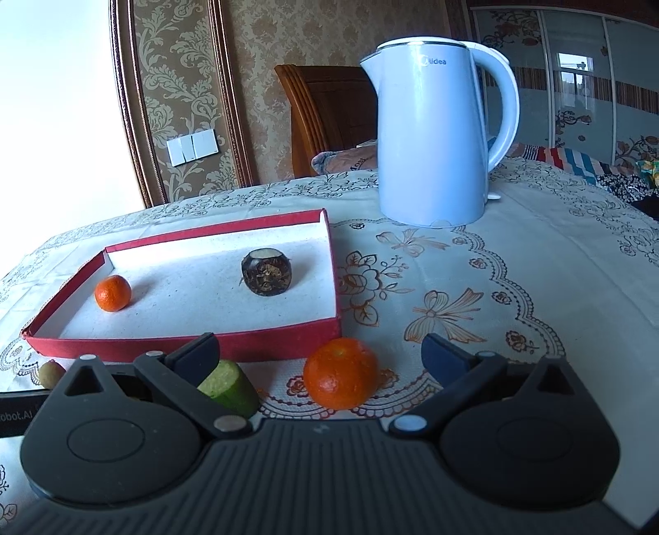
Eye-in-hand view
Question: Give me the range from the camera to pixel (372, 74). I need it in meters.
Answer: approx. 0.34 m

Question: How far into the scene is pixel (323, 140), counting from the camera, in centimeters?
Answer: approx. 119 cm

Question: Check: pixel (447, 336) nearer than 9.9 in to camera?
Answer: yes

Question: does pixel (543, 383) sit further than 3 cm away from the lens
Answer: yes

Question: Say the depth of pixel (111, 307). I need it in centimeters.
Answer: approx. 27 cm

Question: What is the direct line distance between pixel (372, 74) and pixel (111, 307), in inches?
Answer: approx. 16 in

